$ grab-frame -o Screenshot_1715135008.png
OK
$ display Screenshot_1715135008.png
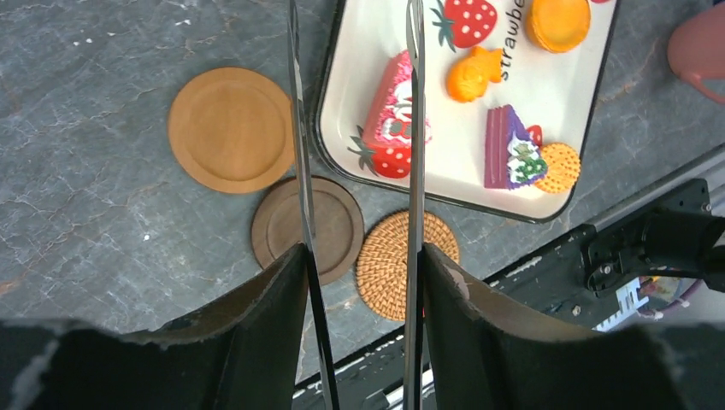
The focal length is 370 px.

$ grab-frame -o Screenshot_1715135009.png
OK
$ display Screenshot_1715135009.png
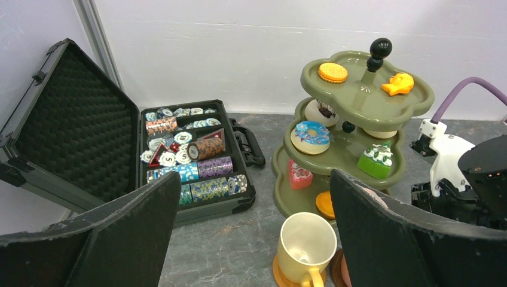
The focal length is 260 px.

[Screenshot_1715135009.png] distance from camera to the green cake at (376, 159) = 41cm.
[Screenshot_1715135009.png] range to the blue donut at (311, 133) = 45cm.
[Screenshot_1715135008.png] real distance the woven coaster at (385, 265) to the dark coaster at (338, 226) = 5cm.
